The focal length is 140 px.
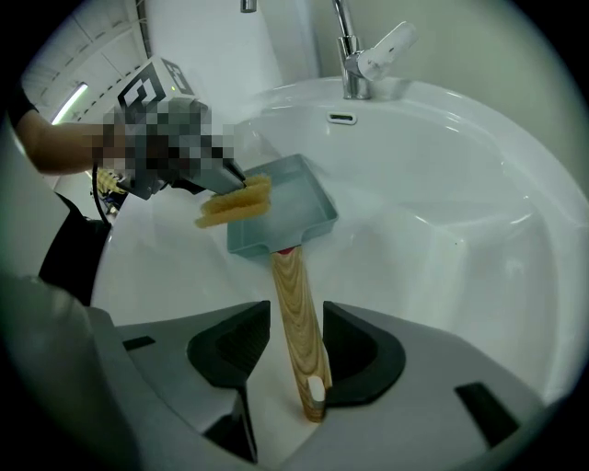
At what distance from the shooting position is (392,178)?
0.175 metres

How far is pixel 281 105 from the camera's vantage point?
0.237 m

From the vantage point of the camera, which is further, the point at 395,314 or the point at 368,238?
the point at 368,238

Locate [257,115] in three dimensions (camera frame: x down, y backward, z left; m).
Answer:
(-0.321, -0.300, 0.103)

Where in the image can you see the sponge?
(235, 204)

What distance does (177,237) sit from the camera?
0.892 feet

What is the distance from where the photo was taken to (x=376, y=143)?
0.164 metres

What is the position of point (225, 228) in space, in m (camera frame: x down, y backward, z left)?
(-0.012, -0.257, 0.139)

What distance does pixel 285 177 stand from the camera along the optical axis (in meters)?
0.300

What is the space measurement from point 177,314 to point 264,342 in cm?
18.2

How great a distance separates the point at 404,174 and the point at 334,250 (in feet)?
0.493

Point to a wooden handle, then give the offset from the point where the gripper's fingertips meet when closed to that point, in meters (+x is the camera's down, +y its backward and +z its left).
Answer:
(295, 313), offset (0.015, -0.005, -0.007)

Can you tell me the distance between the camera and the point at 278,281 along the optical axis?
0.135m

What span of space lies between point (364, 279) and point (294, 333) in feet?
0.352

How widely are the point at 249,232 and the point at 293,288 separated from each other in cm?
14.2

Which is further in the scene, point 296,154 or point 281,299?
point 296,154

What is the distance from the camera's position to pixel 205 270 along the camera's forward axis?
8.46 inches

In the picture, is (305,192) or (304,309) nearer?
(304,309)

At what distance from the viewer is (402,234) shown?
0.170 metres
